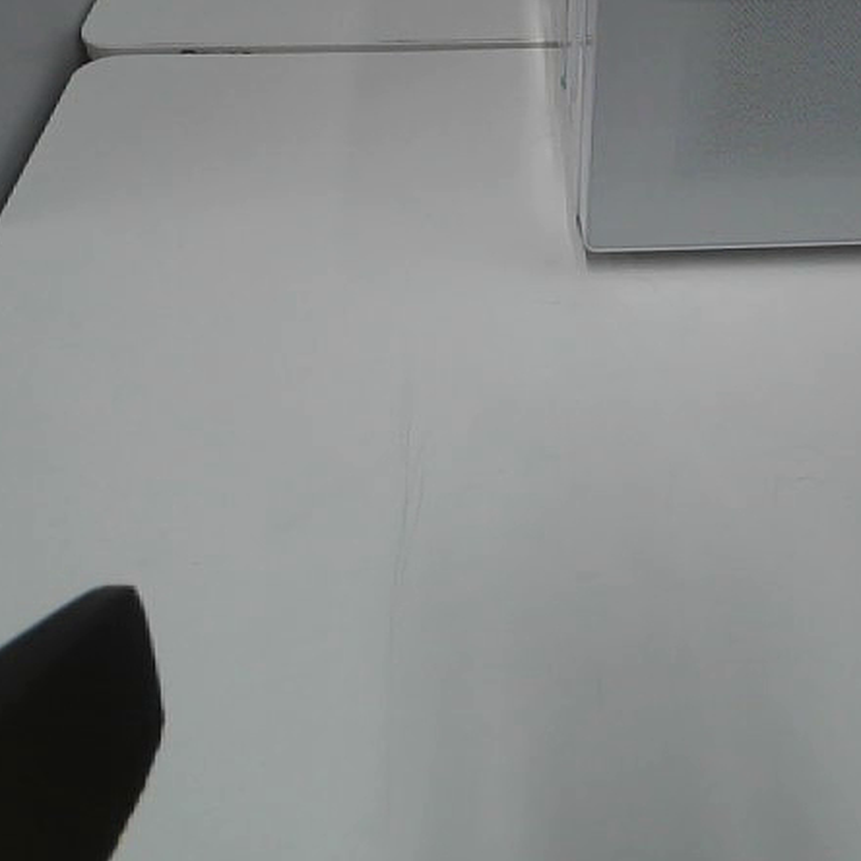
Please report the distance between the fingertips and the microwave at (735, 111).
around 413 mm
